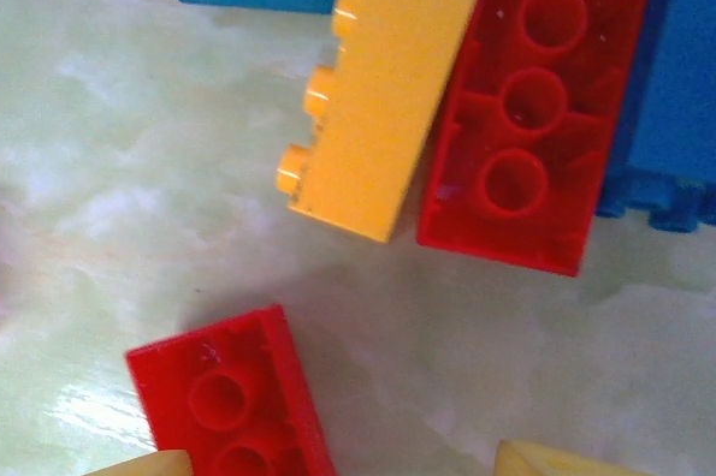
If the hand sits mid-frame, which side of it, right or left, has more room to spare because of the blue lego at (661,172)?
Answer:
left
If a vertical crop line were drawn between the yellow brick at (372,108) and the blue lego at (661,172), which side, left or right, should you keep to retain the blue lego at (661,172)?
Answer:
right
